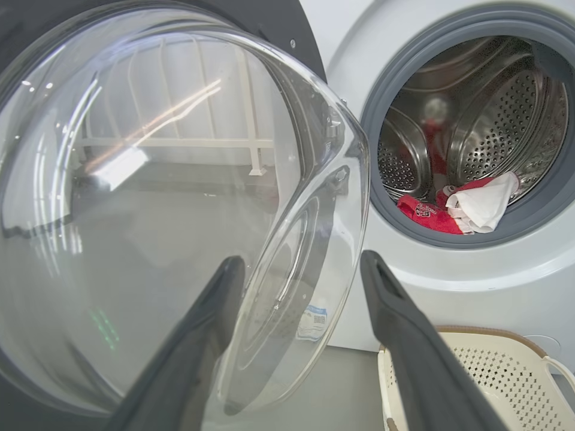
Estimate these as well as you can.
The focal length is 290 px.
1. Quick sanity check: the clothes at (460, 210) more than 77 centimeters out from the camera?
No.
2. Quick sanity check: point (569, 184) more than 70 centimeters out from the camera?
No.
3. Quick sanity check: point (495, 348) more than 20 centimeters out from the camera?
Yes.
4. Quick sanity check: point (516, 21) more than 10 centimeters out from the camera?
Yes.
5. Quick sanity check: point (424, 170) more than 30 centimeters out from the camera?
Yes.
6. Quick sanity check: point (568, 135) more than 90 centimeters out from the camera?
No.
